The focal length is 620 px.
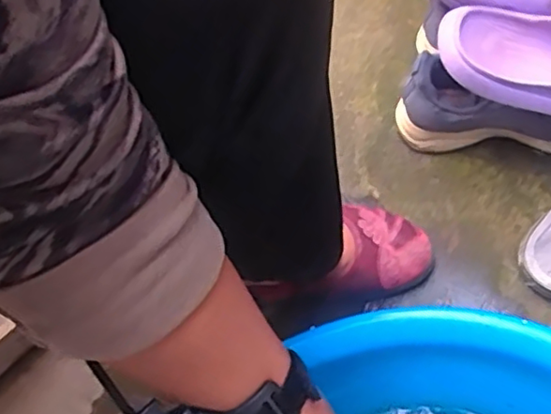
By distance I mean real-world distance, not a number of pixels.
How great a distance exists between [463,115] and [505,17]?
0.321 ft

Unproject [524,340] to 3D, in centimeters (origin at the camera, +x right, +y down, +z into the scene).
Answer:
(17.1, 9.2, 39.8)

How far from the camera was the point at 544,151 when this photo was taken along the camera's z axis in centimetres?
61.0

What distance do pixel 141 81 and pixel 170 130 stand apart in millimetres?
29

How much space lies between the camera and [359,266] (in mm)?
588

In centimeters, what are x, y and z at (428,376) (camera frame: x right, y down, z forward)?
(11.9, 13.0, 46.0)

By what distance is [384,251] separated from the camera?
593 mm

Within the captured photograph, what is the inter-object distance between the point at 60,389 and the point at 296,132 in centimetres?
42.8

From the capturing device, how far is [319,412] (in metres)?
0.36

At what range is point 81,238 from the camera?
28.1cm

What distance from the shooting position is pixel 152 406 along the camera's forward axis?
0.35 metres

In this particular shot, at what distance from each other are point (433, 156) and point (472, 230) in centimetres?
9.5

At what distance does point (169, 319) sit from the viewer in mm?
308

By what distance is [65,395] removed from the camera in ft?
2.17

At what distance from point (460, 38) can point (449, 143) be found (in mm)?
138

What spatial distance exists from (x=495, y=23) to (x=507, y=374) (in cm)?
31.3

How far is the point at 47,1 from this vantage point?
0.22 m

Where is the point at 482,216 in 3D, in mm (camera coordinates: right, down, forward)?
(217, 10, 614)
